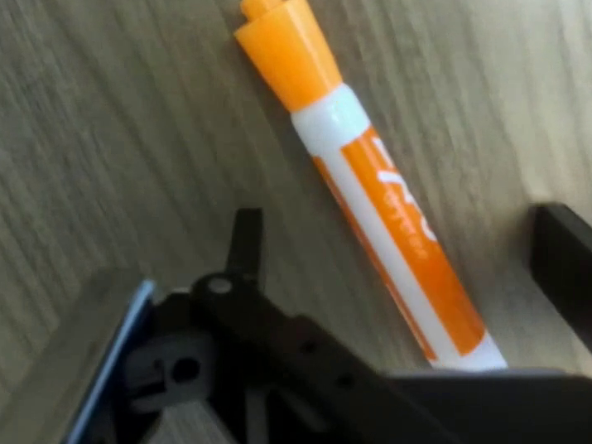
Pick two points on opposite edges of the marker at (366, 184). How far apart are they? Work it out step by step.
Physical size: about 1.8 cm
Edge pixels: (337, 201), (397, 168)
Size in pixels = sqrt((397 - 337)^2 + (201 - 168)^2) = 68 px
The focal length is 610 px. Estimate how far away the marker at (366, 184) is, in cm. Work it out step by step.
Distance from the camera = focal length * physical size / size in pixels = 610 * 1.8 / 68 = 16.1 cm
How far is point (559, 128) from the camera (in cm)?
15.9
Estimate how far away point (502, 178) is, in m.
0.164
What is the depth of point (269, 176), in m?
0.170
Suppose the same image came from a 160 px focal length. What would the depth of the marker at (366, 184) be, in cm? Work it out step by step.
Distance from the camera = focal length * physical size / size in pixels = 160 * 1.8 / 68 = 4.2 cm
